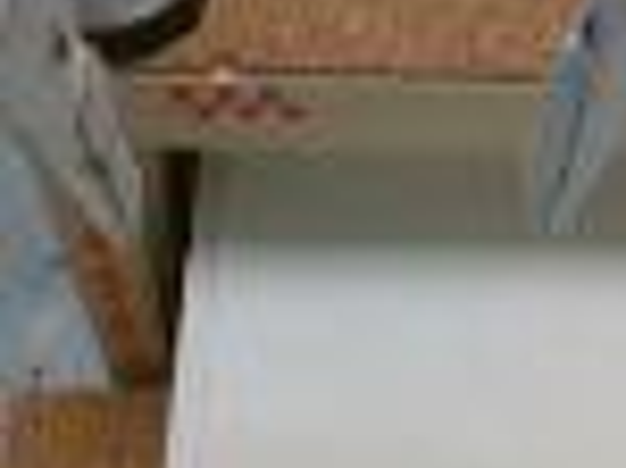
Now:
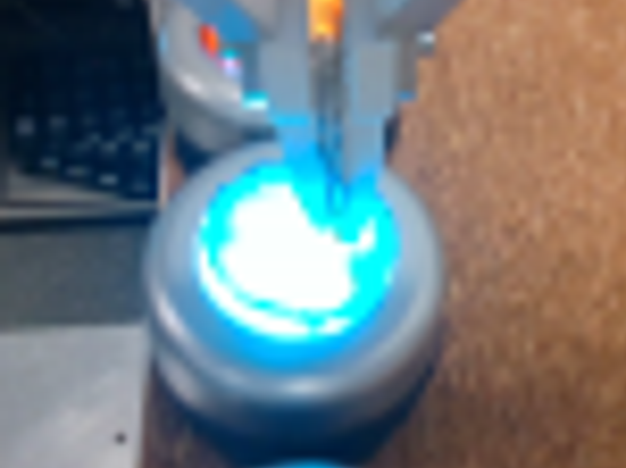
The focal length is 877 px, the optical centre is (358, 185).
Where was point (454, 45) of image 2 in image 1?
out of view
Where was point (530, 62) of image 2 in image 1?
out of view
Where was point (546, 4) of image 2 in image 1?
out of view
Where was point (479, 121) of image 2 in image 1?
out of view
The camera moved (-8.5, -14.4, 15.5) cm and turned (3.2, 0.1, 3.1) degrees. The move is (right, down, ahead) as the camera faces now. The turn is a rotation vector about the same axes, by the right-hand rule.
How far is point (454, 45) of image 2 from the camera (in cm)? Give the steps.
Match in image 1: out of view, so can't triangulate
Estimated depth ≈ 29.8 cm
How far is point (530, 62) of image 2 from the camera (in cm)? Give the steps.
Match in image 1: out of view, so can't triangulate
Estimated depth ≈ 29.3 cm
